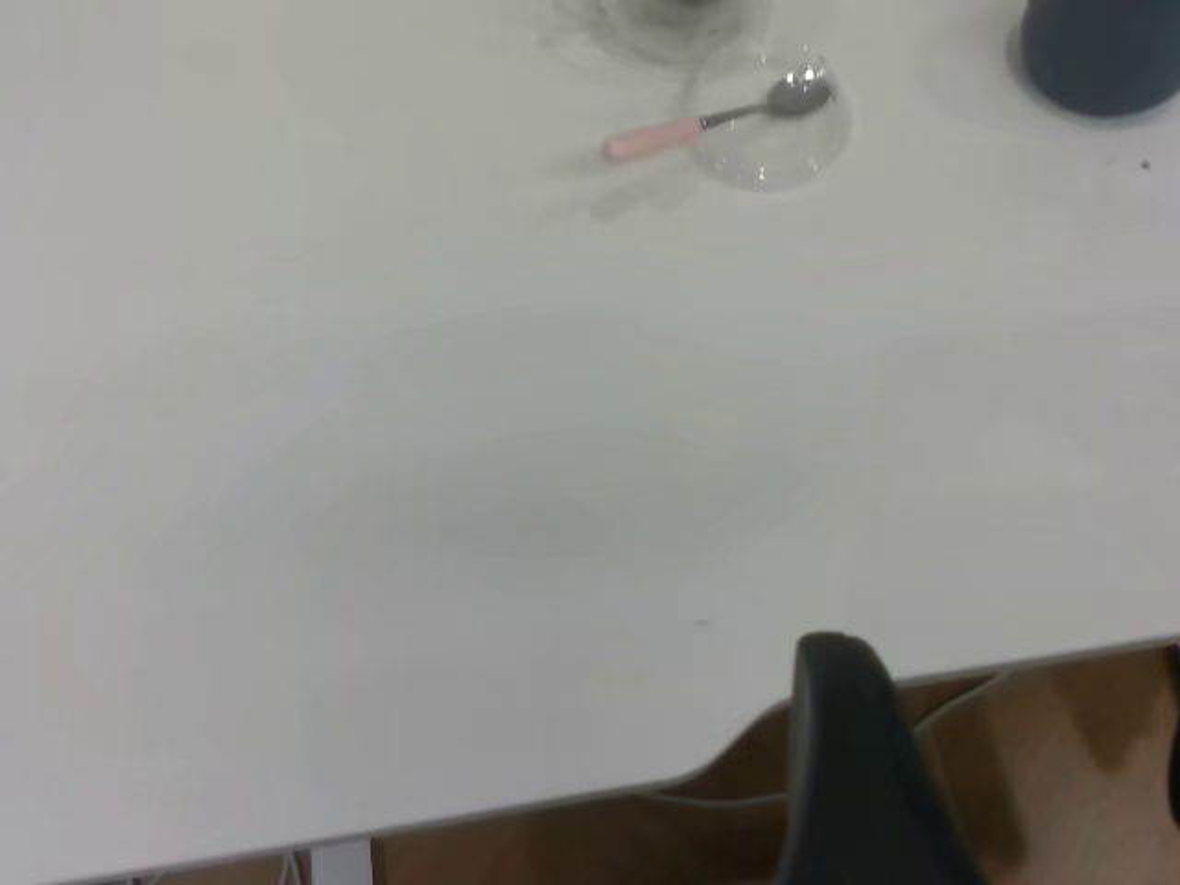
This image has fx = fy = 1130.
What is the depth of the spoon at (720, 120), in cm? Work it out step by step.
True size ≈ 11.9 cm
Edges: (613, 161), (828, 81)
Size in the image = √((828 − 613)² + (161 − 81)²) = 229 px
Depth = focal length × true size ÷ size in the image = 1130 × 11.9 ÷ 229 = 58.7 cm
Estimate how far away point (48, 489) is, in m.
0.493
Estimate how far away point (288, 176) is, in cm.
56.1
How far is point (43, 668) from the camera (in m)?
0.462
